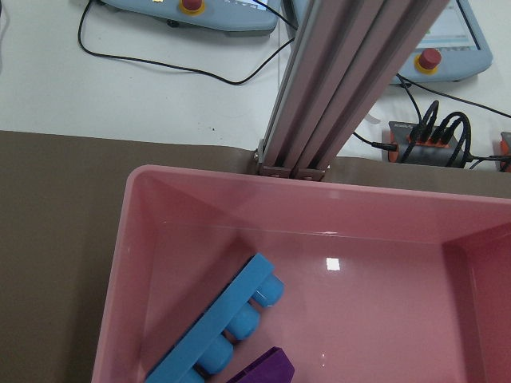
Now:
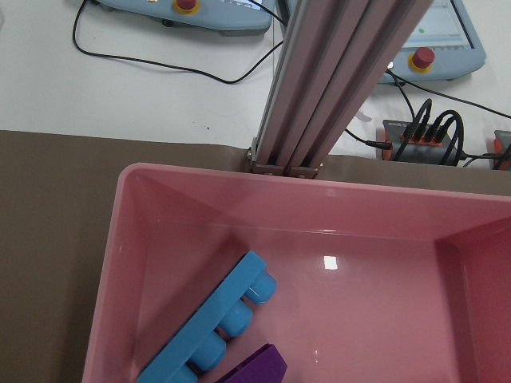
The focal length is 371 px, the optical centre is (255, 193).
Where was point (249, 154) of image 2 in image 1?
[256, 156]
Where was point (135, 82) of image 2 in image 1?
[140, 83]
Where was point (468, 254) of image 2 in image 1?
[476, 258]
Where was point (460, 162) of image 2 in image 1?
[466, 164]
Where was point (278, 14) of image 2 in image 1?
[283, 15]
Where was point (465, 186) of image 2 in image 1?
[472, 188]
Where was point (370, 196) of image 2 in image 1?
[379, 199]
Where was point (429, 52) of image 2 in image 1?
[436, 53]
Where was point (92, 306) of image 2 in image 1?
[98, 308]
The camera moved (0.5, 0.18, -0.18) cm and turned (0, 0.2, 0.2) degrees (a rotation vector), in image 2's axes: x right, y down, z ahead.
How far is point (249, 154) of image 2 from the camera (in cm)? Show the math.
Match in image 1: (256, 156)
Lens distortion: small
Corrected for the turn = (256, 156) rotated by (0, -0.2, -0.2) degrees = (255, 156)
Disparity in x = 255 - 249 = 6 px, too small to triangulate
Depth by eye ≈ 36.2 cm
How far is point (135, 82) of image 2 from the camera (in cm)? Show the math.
Match in image 1: (140, 83)
Lens distortion: small
Corrected for the turn = (140, 83) rotated by (0, -0.2, -0.2) degrees = (138, 83)
Disparity in x = 138 - 135 = 3 px, too small to triangulate
Depth by eye ≈ 51.7 cm
